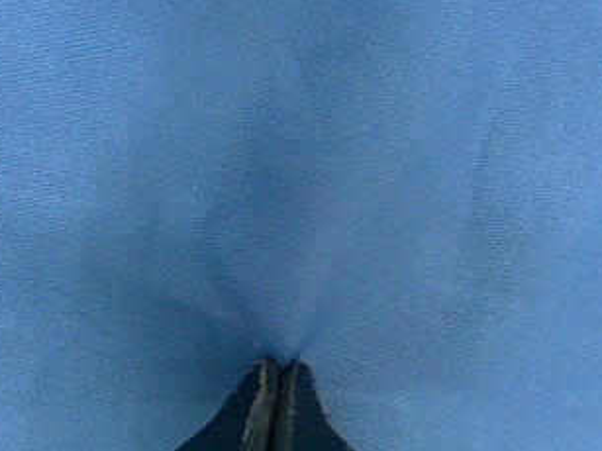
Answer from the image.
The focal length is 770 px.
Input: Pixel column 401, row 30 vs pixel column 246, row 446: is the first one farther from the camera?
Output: yes
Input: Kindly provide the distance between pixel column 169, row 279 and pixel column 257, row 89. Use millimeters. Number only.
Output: 37
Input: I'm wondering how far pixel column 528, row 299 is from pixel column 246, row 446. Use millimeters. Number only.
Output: 75
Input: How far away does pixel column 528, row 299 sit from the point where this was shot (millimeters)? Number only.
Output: 149
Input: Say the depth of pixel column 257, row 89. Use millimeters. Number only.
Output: 132
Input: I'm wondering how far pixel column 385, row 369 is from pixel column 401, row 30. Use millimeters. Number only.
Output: 64
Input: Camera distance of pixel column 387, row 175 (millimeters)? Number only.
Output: 139
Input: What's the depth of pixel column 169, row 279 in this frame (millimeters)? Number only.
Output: 140
